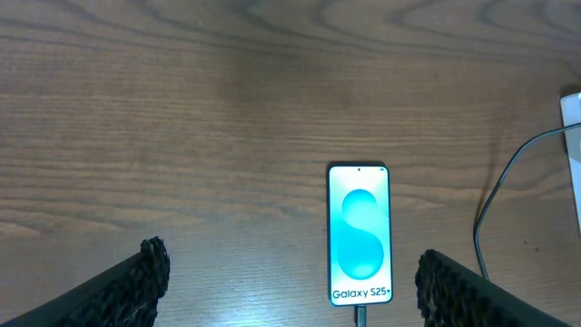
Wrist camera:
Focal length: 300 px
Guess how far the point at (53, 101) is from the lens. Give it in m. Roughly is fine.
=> Roughly 0.30 m from the viewpoint.
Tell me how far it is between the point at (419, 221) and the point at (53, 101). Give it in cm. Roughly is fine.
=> ~43 cm
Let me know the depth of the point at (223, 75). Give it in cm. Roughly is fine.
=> The camera is 34 cm from the point at (223, 75).
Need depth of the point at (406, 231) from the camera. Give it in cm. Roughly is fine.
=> The point at (406, 231) sits about 36 cm away.
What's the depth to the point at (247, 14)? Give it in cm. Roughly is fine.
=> Somewhere near 35 cm.
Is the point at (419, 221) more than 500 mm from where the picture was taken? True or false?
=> False
